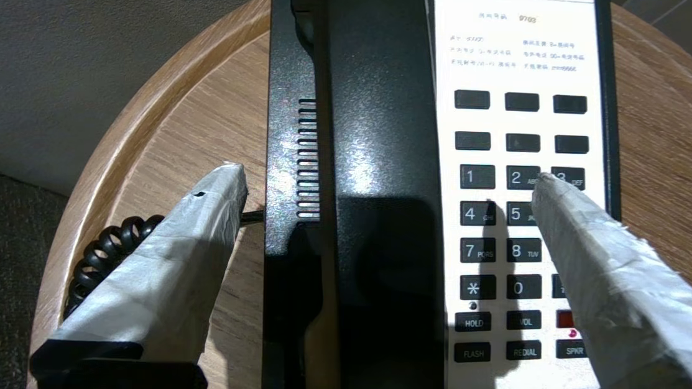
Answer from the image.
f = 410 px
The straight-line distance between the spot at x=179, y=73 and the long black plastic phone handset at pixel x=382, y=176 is 5.6 inches.
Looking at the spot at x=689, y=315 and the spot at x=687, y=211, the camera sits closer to the spot at x=689, y=315.
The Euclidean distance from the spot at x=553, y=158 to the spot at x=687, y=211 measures 4.6 inches.
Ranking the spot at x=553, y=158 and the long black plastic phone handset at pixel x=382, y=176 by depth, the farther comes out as the spot at x=553, y=158.
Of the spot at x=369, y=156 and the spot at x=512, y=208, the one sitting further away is the spot at x=512, y=208.
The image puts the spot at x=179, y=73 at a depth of 8.2 inches.
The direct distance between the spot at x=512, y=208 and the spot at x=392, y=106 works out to 3.0 inches.
